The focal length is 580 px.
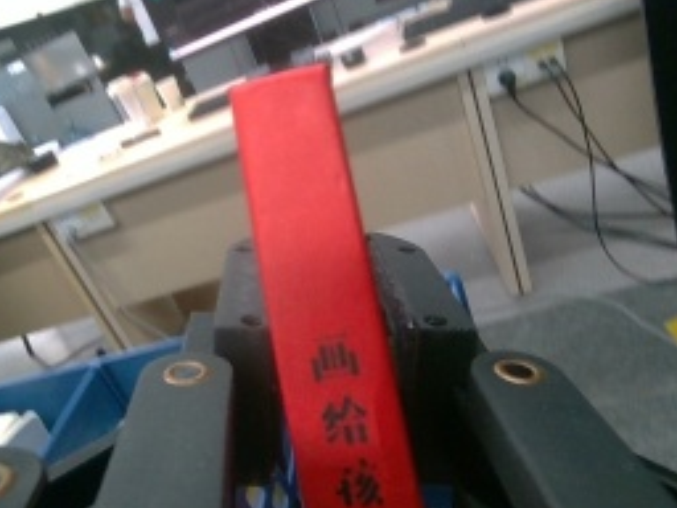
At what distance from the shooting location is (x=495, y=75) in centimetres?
136.0

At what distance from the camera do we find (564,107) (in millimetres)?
1403

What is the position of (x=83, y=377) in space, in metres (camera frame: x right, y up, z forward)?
(-0.119, -0.058, 0.257)

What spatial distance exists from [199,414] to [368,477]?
0.87 inches

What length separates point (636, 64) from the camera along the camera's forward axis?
4.436 ft

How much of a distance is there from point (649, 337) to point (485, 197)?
48.9cm

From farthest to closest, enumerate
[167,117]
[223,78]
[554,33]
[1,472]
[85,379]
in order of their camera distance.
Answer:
[223,78], [167,117], [554,33], [85,379], [1,472]

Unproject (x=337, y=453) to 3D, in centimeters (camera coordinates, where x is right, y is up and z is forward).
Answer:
(0.0, -2.4, 7.0)

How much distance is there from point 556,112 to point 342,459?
1.475 m

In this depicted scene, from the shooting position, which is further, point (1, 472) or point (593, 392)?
point (593, 392)

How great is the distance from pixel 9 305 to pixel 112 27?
3127 mm

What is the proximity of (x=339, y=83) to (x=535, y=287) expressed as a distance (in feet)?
2.614

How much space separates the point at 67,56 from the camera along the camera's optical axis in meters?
4.050

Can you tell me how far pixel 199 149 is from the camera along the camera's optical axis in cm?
138.7

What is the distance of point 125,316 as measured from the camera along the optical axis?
172.4 centimetres

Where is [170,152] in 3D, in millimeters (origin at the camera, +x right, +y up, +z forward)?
(-419, 254, 1389)

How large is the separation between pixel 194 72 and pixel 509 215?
113.6cm

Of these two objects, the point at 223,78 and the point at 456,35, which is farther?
the point at 223,78

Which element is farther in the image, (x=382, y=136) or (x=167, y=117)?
(x=167, y=117)

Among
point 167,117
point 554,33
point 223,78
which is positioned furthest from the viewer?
point 223,78

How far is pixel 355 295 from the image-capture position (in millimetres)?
71

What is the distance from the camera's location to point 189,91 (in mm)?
1958

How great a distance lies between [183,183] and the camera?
143.8 centimetres
